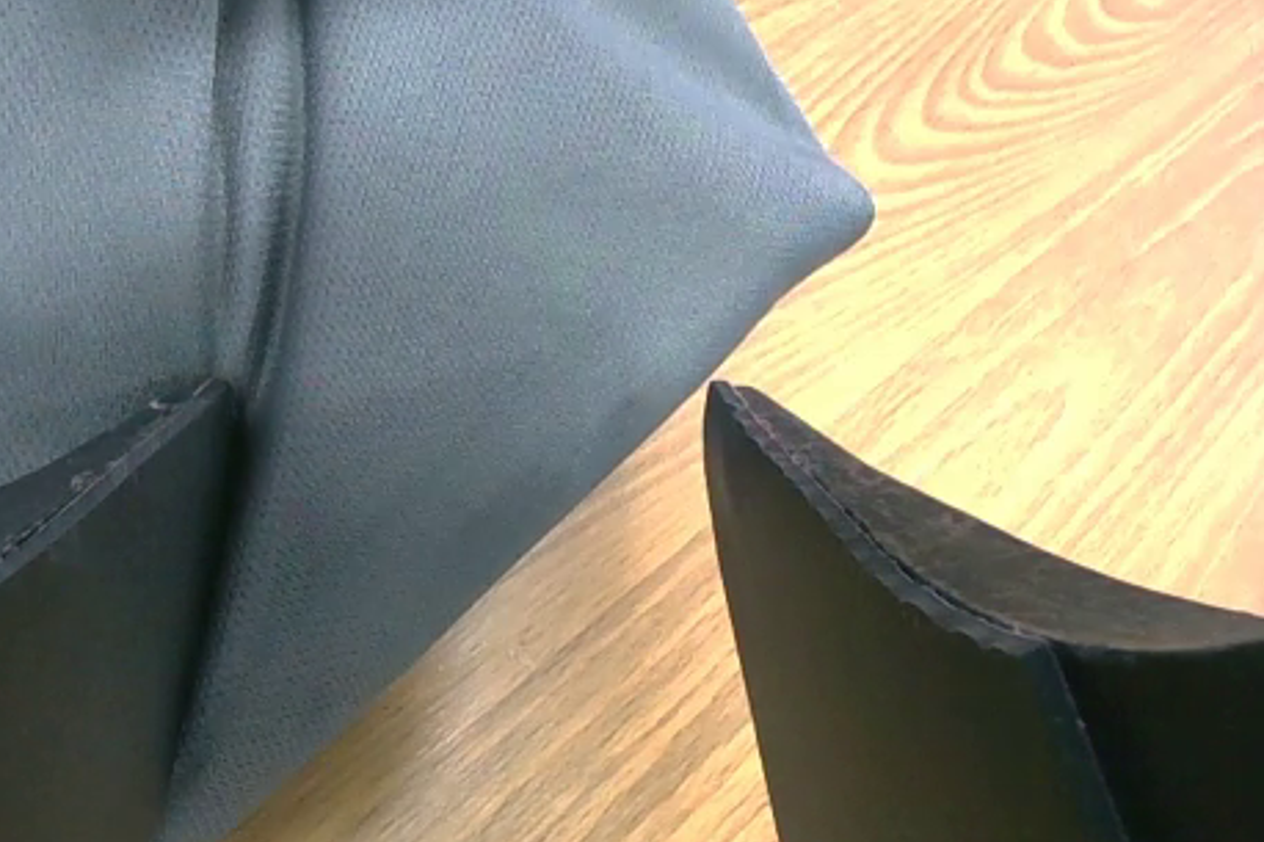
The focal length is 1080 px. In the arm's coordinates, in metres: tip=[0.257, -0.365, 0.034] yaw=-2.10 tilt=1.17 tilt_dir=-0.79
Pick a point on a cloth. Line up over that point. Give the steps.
Cloth: at (327, 75)
Going straight down, the gripper lands at: (421, 417)
Offset right in the image ≈ -0.018 m
Offset up in the image ≈ 0.050 m
Image right, in the arm's axes = (cos(yaw), sin(yaw)) = (cos(-2.10), sin(-2.10)) = (-0.505, -0.863)
Image up, in the arm's axes = (-sin(yaw), cos(yaw)) = (0.863, -0.505)
Move = offset right × image right + offset up × image up = -0.018 × (-0.505, -0.863) + 0.050 × (0.863, -0.505) = (0.052, -0.010) m
Target = tip + move = (0.257, -0.365) + (0.052, -0.010) = (0.309, -0.375) m
Distance to move = √(0.052² + (-0.010)²) = 0.053 m
Already lined up (within 0.02 m)? 0.053 ≥ 0.02, so no
